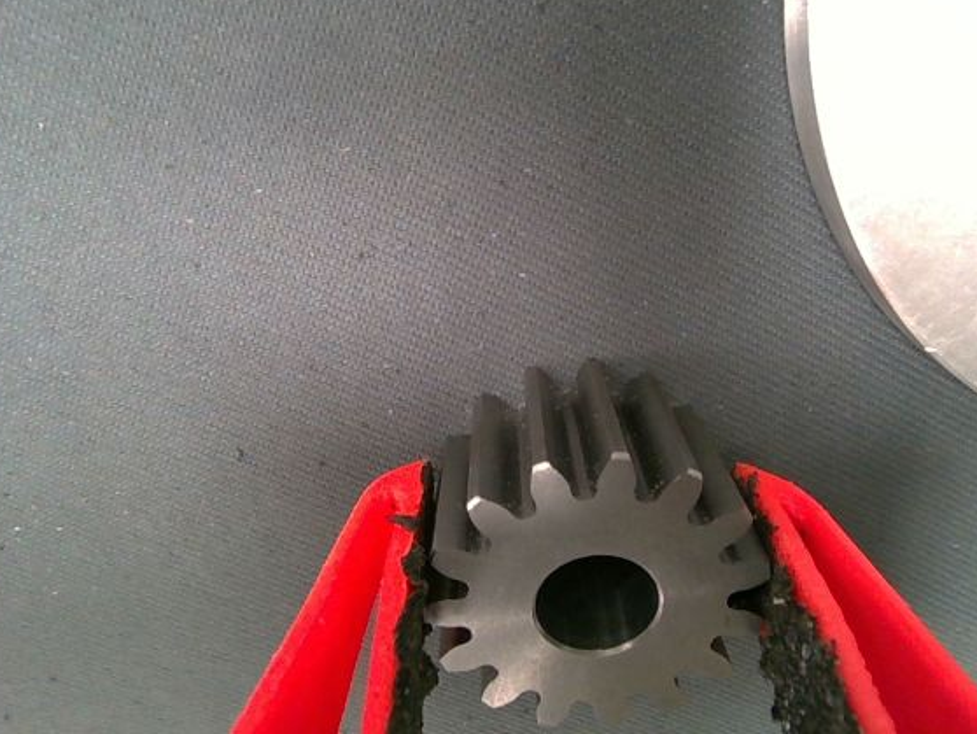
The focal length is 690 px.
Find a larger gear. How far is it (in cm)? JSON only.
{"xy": [596, 536], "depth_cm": 7.5}
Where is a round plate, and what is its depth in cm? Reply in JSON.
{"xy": [925, 7], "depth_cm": 7.6}
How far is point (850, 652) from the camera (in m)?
0.065
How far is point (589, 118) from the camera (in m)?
0.087
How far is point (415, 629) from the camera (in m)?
0.071
